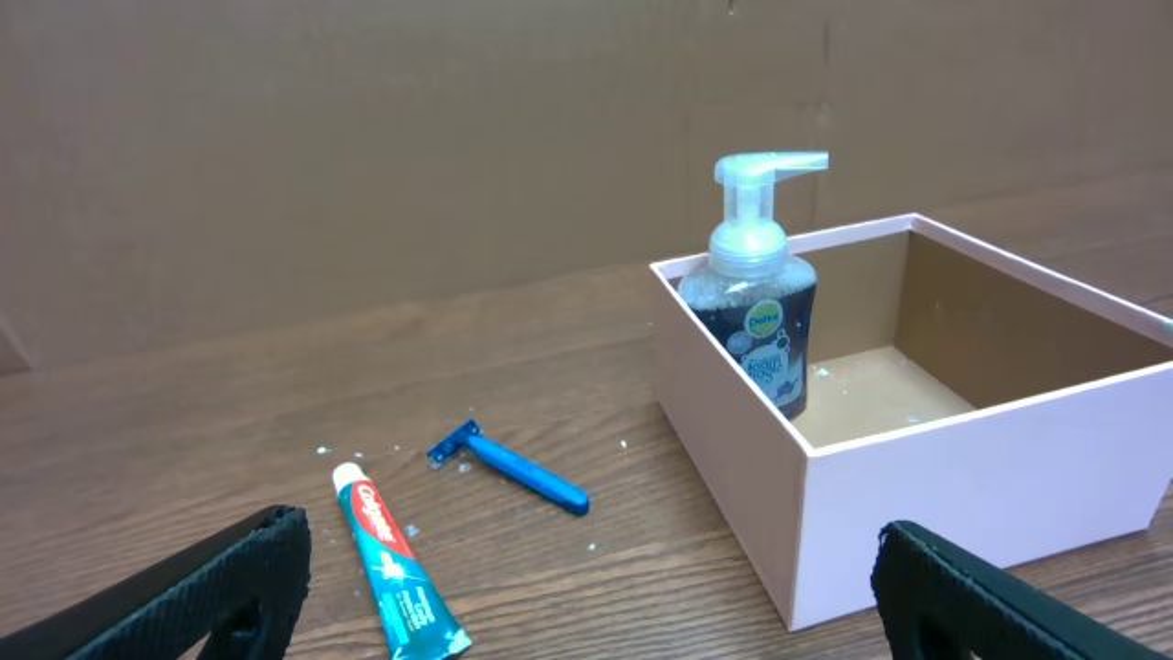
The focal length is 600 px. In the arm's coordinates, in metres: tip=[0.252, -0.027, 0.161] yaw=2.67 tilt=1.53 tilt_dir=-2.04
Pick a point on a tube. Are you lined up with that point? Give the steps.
Tube: at (394, 587)
Going straight down, the gripper lands: below the image
Gap right in the image: about -0.107 m
Gap up in the image: about 0.123 m
Image right, in the arm's axes = (cos(yaw), sin(yaw)) = (cos(2.67), sin(2.67)) = (-0.891, 0.454)
Image up, in the arm's axes = (-sin(yaw), cos(yaw)) = (-0.454, -0.891)
Move = gap right * image right + gap up * image up = -0.107 * (-0.891, 0.454) + 0.123 * (-0.454, -0.891) = (0.039, -0.158) m
Target = tip + move = (0.252, -0.027) + (0.039, -0.158) = (0.291, -0.185) m
Length of the move = sqrt(0.039^2 + (-0.158)^2) = 0.163 m
Lined up (within 0.02 m)? 0.163 >= 0.02, so no
